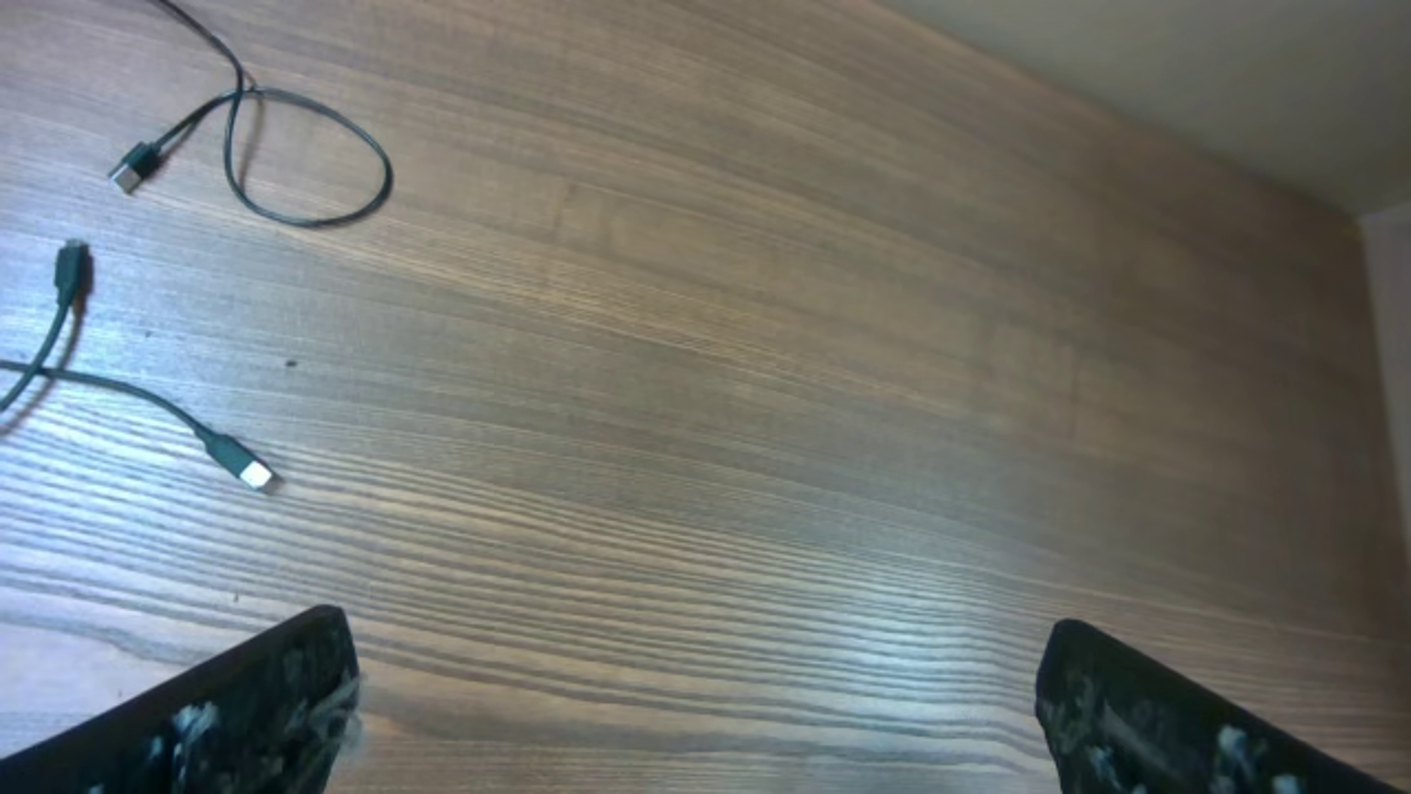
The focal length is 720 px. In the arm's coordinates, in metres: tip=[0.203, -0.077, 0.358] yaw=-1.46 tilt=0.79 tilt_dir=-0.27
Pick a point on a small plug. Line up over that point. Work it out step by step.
Small plug: pixel (228, 451)
Spot straight below the gripper: (490, 600)
Error right in the picture: about -0.149 m
Error up in the picture: about 0.079 m
Picture right, in the arm's axes = (cos(yaw), sin(yaw)) = (cos(-1.46), sin(-1.46)) = (0.111, -0.994)
Picture up, in the arm's axes = (-sin(yaw), cos(yaw)) = (0.994, 0.111)
Move = error right * picture right + error up * picture up = -0.149 * (0.111, -0.994) + 0.079 * (0.994, 0.111) = (0.062, 0.157) m
New position = tip + move = (0.203, -0.077) + (0.062, 0.157) = (0.265, 0.080) m
Distance to move = sqrt(0.062^2 + 0.157^2) = 0.169 m
Lined up to begin with (within 0.02 m)? 0.169 >= 0.02, so no
